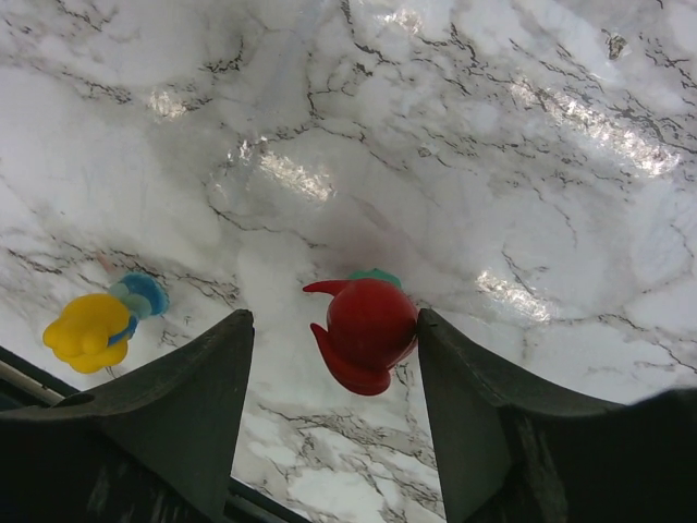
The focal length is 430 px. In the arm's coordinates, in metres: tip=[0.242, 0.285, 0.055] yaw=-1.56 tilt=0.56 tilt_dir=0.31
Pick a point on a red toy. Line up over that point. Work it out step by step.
Red toy: pixel (368, 337)
Where the gripper would land: (334, 320)
Gap right in the picture: about 0.013 m
Gap up in the picture: about -0.002 m
Picture right, in the arm's axes = (cos(yaw), sin(yaw)) = (cos(-1.56), sin(-1.56)) = (0.011, -1.000)
Picture up, in the arm's axes = (-sin(yaw), cos(yaw)) = (1.000, 0.011)
Move = gap right * picture right + gap up * picture up = 0.013 * (0.011, -1.000) + (-0.002) * (1.000, 0.011) = (-0.002, -0.013) m
New position = tip + move = (0.242, 0.285) + (-0.002, -0.013) = (0.240, 0.272) m
Length of the move = sqrt((-0.002)^2 + (-0.013)^2) = 0.013 m
Lined up already (within 0.02 m)? 0.013 < 0.02, so yes
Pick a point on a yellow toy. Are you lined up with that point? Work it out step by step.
Yellow toy: pixel (90, 335)
Where the gripper would land: (334, 320)
Gap right in the picture: about -0.096 m
Gap up in the picture: about -0.011 m
Picture right, in the arm's axes = (cos(yaw), sin(yaw)) = (cos(-1.56), sin(-1.56)) = (0.011, -1.000)
Picture up, in the arm's axes = (-sin(yaw), cos(yaw)) = (1.000, 0.011)
Move = gap right * picture right + gap up * picture up = -0.096 * (0.011, -1.000) + (-0.011) * (1.000, 0.011) = (-0.012, 0.096) m
New position = tip + move = (0.242, 0.285) + (-0.012, 0.096) = (0.230, 0.381) m
Length of the move = sqrt((-0.012)^2 + 0.096^2) = 0.097 m
Lined up (within 0.02 m)? 0.097 >= 0.02, so no
